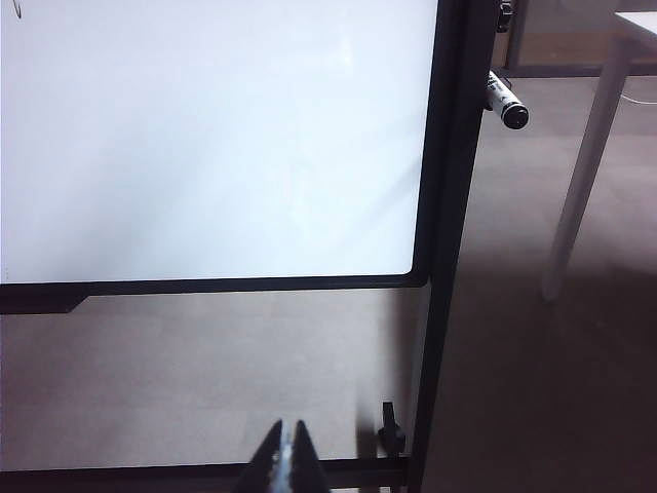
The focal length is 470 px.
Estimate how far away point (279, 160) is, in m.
0.38
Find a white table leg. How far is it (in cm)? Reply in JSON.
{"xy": [617, 66], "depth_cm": 98.6}
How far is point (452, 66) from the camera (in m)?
0.33
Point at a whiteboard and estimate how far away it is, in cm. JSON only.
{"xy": [190, 139], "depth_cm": 36.3}
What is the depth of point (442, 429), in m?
1.09
